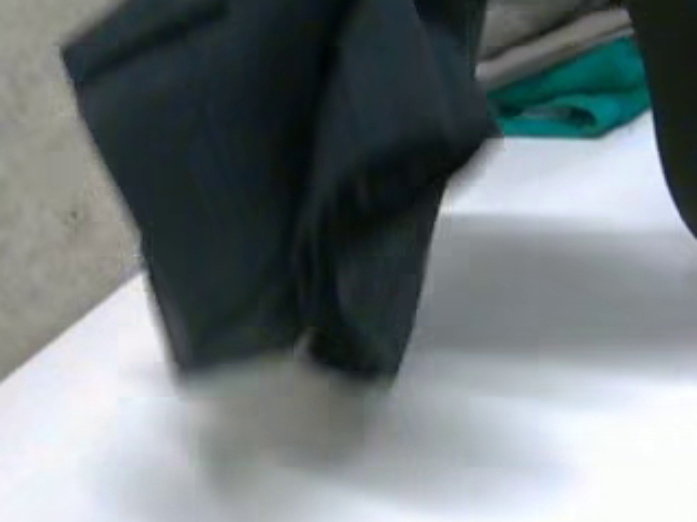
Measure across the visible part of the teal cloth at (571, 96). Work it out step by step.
True size ~ 5.4 cm
Edges: (559, 67), (588, 136)
Size in pixels = sqrt((588 - 559)**2 + (136 - 67)**2) = 75 px
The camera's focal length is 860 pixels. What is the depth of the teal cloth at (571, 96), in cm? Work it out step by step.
Distance = focal length * true size / size in pixels = 860 * 5.4 / 75 = 61.9 cm
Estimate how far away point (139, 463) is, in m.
0.467
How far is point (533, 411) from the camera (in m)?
0.361
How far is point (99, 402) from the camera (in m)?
0.559
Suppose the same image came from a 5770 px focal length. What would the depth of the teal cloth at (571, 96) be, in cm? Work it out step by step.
Distance = focal length * true size / size in pixels = 5770 * 5.4 / 75 = 415.4 cm
